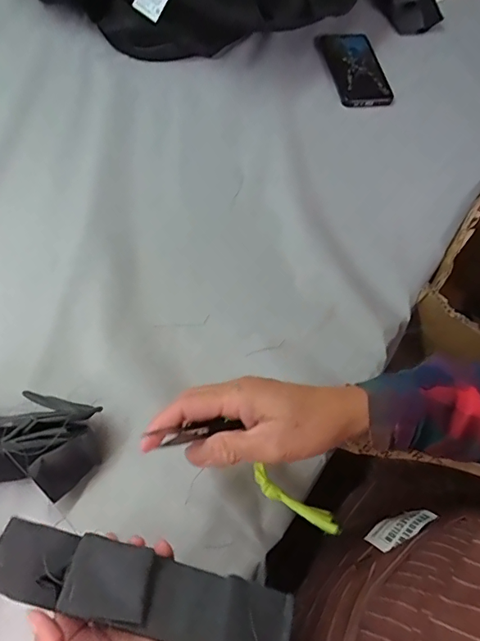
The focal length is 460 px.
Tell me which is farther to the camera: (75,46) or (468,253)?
(468,253)

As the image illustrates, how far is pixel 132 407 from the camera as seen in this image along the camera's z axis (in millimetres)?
424

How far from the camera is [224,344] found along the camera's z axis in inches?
18.56

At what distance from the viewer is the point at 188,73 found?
0.659 metres

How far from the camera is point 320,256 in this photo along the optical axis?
499 millimetres

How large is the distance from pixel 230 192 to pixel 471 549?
43.7 cm

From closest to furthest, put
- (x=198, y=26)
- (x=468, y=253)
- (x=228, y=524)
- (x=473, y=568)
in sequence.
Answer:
(x=473, y=568) < (x=228, y=524) < (x=198, y=26) < (x=468, y=253)

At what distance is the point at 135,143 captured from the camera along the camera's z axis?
1.954 feet

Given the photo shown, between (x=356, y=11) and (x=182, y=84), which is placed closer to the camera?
(x=182, y=84)

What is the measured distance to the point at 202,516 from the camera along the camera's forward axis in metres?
0.381

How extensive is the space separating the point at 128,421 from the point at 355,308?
0.842ft

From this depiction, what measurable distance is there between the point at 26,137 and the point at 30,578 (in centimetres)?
52.7

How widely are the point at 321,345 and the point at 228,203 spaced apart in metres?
0.204

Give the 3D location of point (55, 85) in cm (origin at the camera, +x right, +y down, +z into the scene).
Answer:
(-26.3, -33.4, 65.1)

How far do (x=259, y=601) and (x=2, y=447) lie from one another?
0.729 feet

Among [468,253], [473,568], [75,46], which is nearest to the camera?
[473,568]

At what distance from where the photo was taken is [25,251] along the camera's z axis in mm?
504

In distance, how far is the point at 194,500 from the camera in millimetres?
386

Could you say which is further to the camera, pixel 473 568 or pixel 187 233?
pixel 187 233

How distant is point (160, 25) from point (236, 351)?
487 millimetres

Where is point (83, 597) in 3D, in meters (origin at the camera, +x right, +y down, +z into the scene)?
(-0.097, 0.172, 0.284)

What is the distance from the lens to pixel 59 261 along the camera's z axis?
1.623 feet

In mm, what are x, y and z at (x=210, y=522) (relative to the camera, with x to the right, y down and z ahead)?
(-25, 167, 379)
